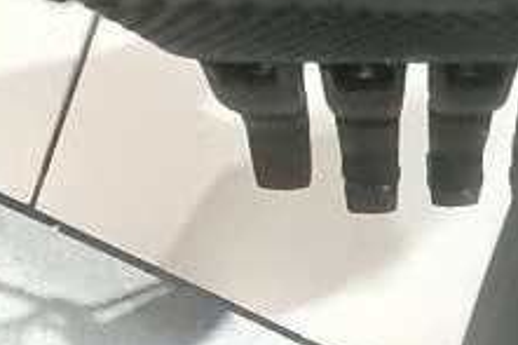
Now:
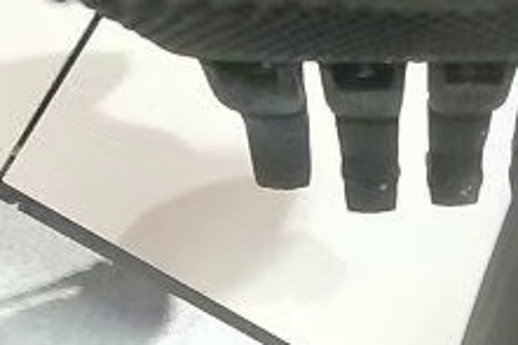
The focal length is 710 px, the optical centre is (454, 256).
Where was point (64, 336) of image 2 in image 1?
out of view
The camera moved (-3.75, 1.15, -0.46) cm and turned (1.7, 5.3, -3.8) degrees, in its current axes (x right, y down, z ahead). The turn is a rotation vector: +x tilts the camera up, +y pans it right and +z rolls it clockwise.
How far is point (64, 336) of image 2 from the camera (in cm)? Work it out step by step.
Same point in image 1: out of view, so can't triangulate
Depth by eye ≈ 60.6 cm
